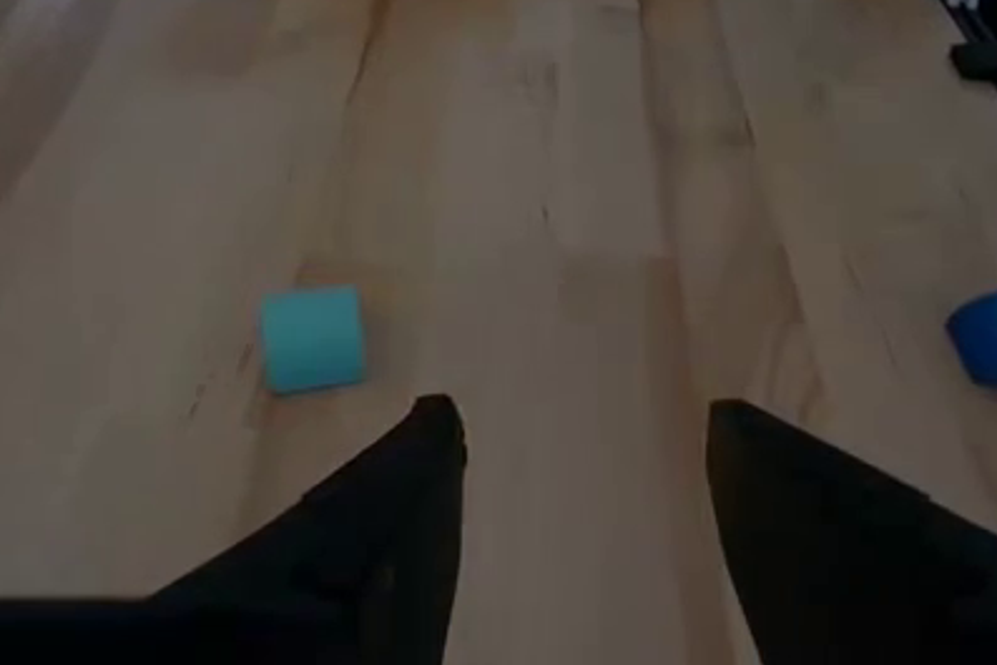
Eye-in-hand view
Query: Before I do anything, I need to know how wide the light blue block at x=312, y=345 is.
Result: around 3.0 centimeters
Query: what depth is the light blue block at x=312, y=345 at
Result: around 24.9 centimeters
